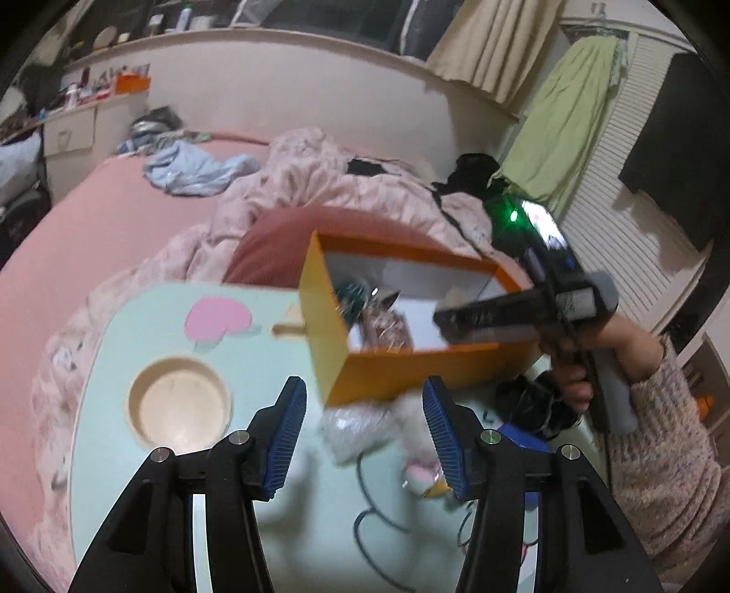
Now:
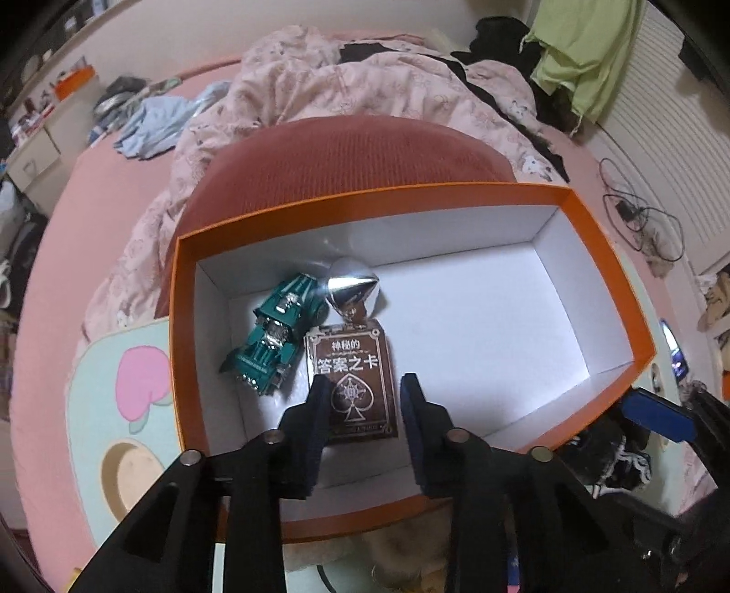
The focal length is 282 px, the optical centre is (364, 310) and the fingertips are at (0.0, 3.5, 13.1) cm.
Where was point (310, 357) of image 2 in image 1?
[365, 320]
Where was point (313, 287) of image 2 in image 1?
[362, 291]
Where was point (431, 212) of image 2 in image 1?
[432, 268]
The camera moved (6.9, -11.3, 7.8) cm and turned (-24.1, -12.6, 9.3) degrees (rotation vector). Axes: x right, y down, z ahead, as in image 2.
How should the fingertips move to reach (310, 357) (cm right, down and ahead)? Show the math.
Match in image 1: (365, 320)
Lens distortion: small
Corrected for the turn = (365, 320) rotated by (24.1, 12.6, -9.3) degrees = (423, 188)
Shift in y = 188 − 357 = -169 px
Pixels from centre = 188 − 310 = -122 px
Depth = (focal length × move down − pixels from centre × move ahead) ÷ shift = (282 × (-11.3) − (-122) × 7.8) ÷ (-169) = (-3186.6 − (-951.6)) ÷ (-169) = -2235 ÷ (-169) = 13.2 cm
Right of the camera = (x − centre x) × depth ÷ focal length = (310 − 364) × 13.2 ÷ 282 = -2.5 cm
Down from the camera = (y − centre y) × depth ÷ focal length = (357 − 310) × 13.2 ÷ 282 = 2.2 cm
From the fingertips = (right, down, depth) − fingertips = (-2.5, 2.2, 13.2) − (0.0, 3.5, 13.1) = (-2.5, -1.3, 0.1) cm
Would the fingertips close on that exact spot? maybe
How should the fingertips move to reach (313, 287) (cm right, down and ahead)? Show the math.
Match in image 1: (362, 291)
Lens distortion: small
Corrected for the turn = (362, 291) rotated by (24.1, 12.6, -9.3) degrees = (415, 153)
Shift in y = 153 − 287 = -134 px
Pixels from centre = 153 − 310 = -157 px
Depth = (focal length × move down − pixels from centre × move ahead) ÷ shift = (282 × (-11.3) − (-157) × 7.8) ÷ (-134) = (-3186.6 − (-1224.6)) ÷ (-134) = -1962 ÷ (-134) = 14.6 cm
Right of the camera = (x − centre x) × depth ÷ focal length = (313 − 364) × 14.6 ÷ 282 = -2.6 cm
Down from the camera = (y − centre y) × depth ÷ focal length = (287 − 310) × 14.6 ÷ 282 = -1.2 cm
From the fingertips = (right, down, depth) − fingertips = (-2.6, -1.2, 14.6) − (0.0, 3.5, 13.1) = (-2.6, -4.7, 1.5) cm
Would the fingertips close on that exact spot? no
